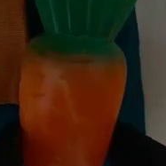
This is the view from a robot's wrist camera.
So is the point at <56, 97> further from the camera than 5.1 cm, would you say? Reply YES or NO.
YES
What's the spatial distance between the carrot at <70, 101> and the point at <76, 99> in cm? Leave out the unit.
0.2
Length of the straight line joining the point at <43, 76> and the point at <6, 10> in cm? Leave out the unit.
3.6
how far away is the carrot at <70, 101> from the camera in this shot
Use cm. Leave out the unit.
8.6
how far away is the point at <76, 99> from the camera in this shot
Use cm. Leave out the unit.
8.6
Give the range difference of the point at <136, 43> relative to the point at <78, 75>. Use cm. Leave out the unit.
3.8
